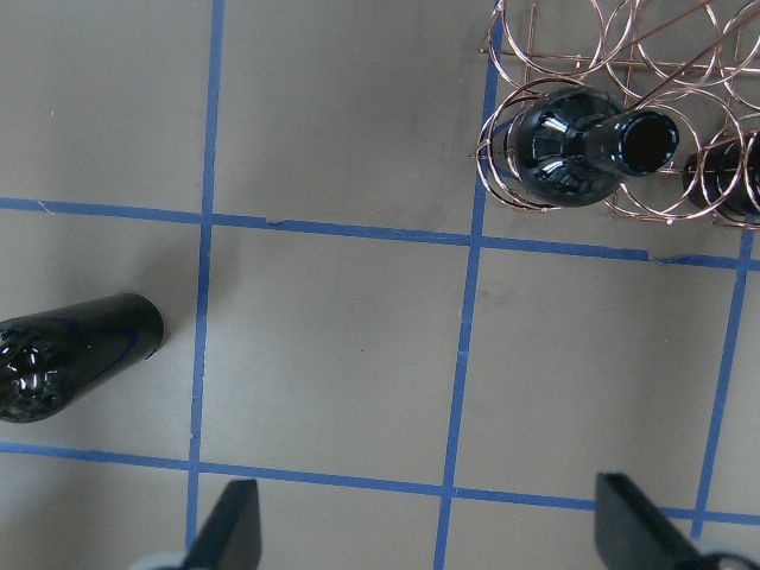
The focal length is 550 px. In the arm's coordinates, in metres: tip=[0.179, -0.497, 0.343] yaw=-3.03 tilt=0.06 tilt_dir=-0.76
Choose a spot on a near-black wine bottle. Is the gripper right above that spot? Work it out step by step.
Near-black wine bottle: at (59, 353)
Spot straight below the gripper: (411, 323)
Offset right in the image ~ -0.237 m
Offset up in the image ~ 0.004 m
Image right, in the arm's axes = (cos(yaw), sin(yaw)) = (cos(-3.03), sin(-3.03)) = (-0.994, -0.111)
Image up, in the arm's axes = (-sin(yaw), cos(yaw)) = (0.111, -0.994)
Move = offset right * image right + offset up * image up = -0.237 * (-0.994, -0.111) + 0.004 * (0.111, -0.994) = (0.236, 0.022) m
New position = tip + move = (0.179, -0.497) + (0.236, 0.022) = (0.415, -0.475) m
Distance to move = sqrt(0.236**2 + 0.022**2) = 0.237 m
Lined up (within 0.02 m)? 0.237 >= 0.02, so no
